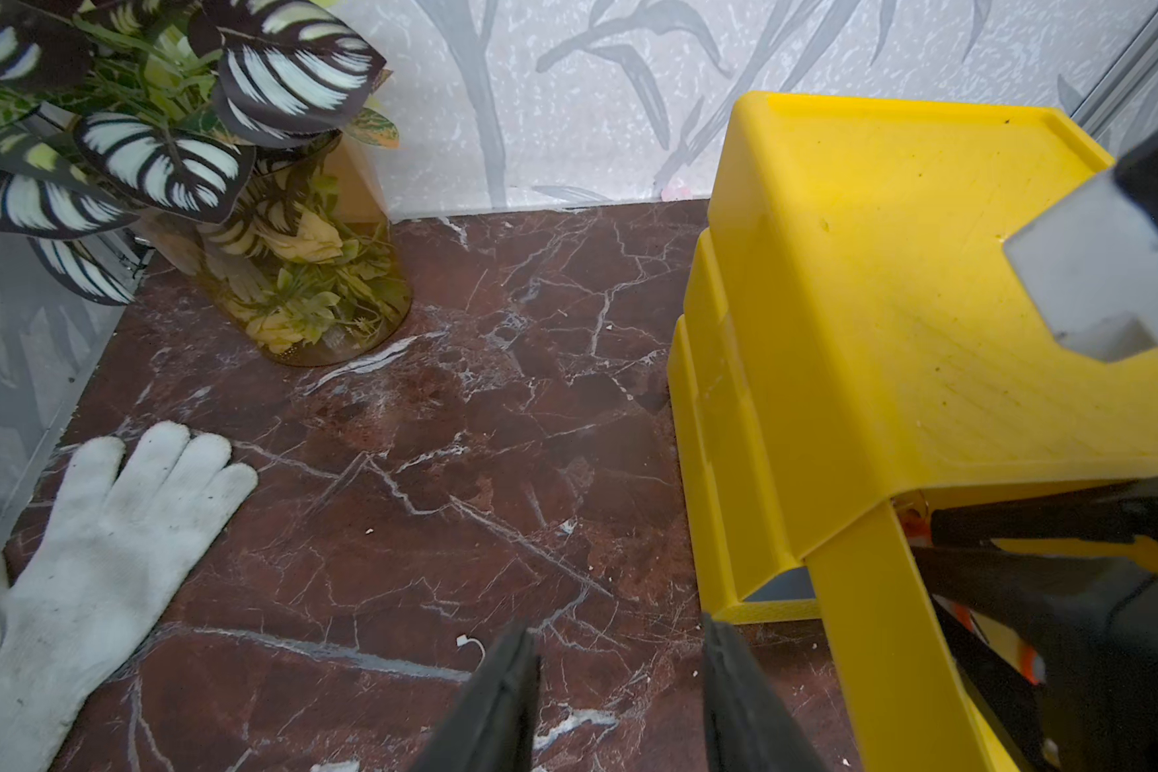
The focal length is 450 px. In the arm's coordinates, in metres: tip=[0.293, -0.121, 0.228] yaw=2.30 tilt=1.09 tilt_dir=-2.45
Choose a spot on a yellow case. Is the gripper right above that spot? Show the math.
Yellow case: pixel (873, 373)
Where the gripper would land: (588, 705)
Gap right in the picture: about 0.080 m
Gap up in the picture: about 0.071 m
Picture right, in the arm's axes = (cos(yaw), sin(yaw)) = (cos(2.30), sin(2.30)) = (-0.666, 0.746)
Picture up, in the arm's axes = (-sin(yaw), cos(yaw)) = (-0.746, -0.666)
Move = gap right * picture right + gap up * picture up = 0.080 * (-0.666, 0.746) + 0.071 * (-0.746, -0.666) = (-0.106, 0.012) m
Goal = tip + move = (0.293, -0.121) + (-0.106, 0.012) = (0.187, -0.109) m
Distance to move = sqrt((-0.106)^2 + 0.012^2) = 0.107 m
Lined up (within 0.02 m)? 0.107 >= 0.02, so no
